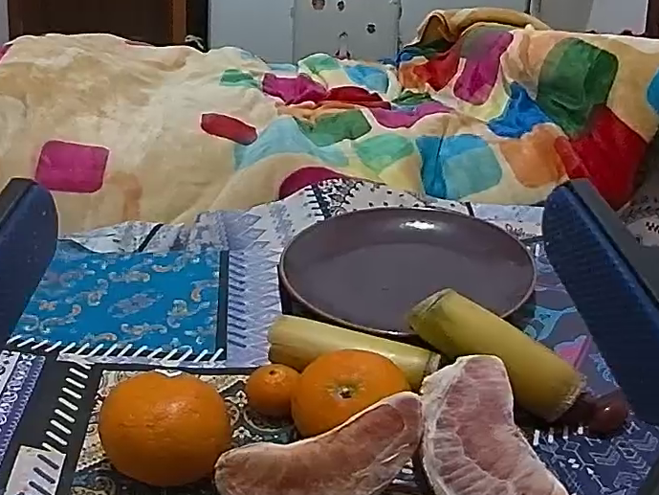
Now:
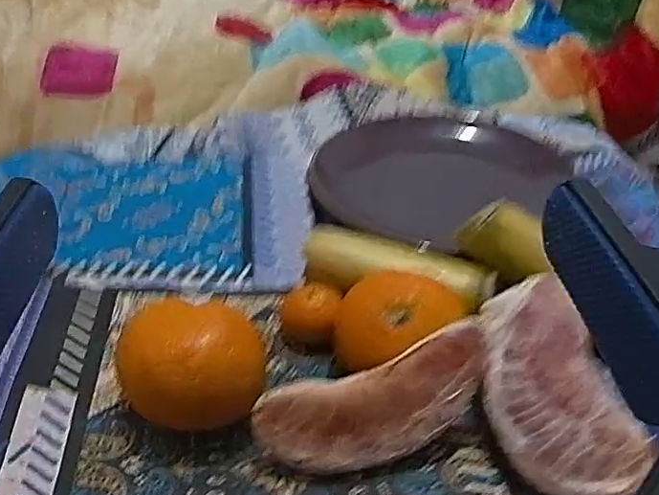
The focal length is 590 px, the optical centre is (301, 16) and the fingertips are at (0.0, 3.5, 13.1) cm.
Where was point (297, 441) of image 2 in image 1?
[253, 494]
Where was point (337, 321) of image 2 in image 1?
[294, 395]
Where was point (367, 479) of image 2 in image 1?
out of view
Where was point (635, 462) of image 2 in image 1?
out of view
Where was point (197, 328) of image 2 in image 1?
[169, 397]
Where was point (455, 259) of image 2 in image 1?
[402, 342]
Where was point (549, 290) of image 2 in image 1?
[479, 367]
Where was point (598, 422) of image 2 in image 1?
[522, 481]
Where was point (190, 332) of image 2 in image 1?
[163, 399]
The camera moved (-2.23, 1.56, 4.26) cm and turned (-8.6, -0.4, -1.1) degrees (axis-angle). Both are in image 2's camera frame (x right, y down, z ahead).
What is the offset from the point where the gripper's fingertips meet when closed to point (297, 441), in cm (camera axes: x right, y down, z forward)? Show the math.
Same point in image 1: (253, 494)
Lens distortion: too large to triangulate
Depth ≈ 18.9 cm
Right of the camera ≈ -0.2 cm
Down from the camera ≈ 16.9 cm
Offset = (right, down, depth) - fingertips = (-0.2, 16.9, 18.9) - (0.0, 3.5, 13.1) = (-0.2, 13.4, 5.8) cm
Would closing now pinch that exact spot? no
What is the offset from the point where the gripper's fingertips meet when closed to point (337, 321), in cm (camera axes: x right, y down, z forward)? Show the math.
Same point in image 1: (294, 395)
Lens distortion: too large to triangulate
Depth ≈ 24.8 cm
Right of the camera ≈ 1.6 cm
Down from the camera ≈ 14.2 cm
Offset = (right, down, depth) - fingertips = (1.6, 14.2, 24.8) - (0.0, 3.5, 13.1) = (1.6, 10.7, 11.7) cm
Would closing now pinch that exact spot? no
